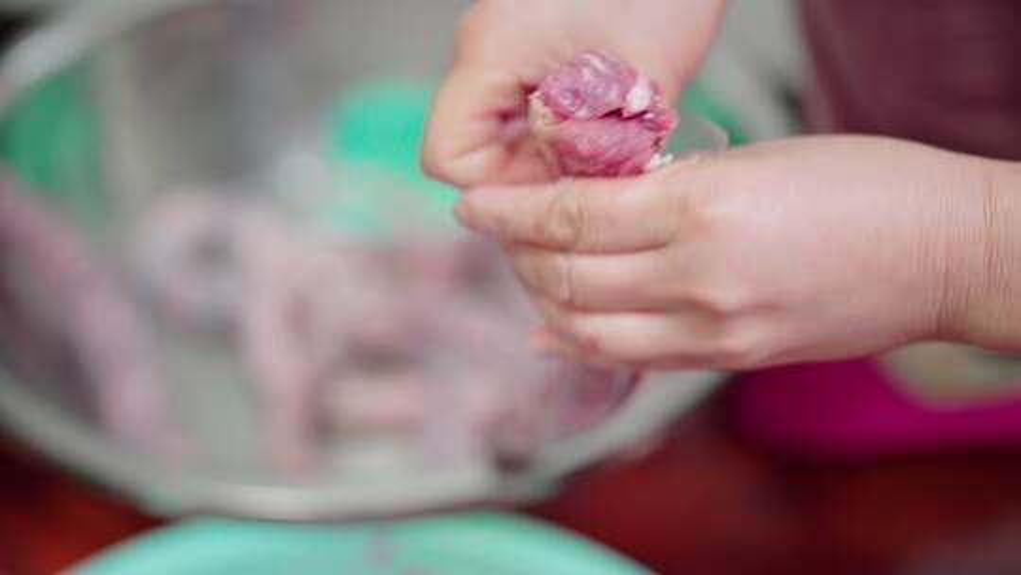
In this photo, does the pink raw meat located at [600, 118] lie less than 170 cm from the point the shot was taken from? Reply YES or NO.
YES.
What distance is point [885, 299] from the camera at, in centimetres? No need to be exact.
Point [885, 299] sits about 77 cm away.
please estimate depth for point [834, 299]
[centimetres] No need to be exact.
It's roughly 77 cm from the lens.
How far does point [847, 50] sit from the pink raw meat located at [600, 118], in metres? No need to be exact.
Just about 0.34 m.
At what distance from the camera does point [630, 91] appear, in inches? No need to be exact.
Roughly 30 in from the viewpoint.
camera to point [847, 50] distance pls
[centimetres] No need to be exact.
Its depth is about 106 cm.
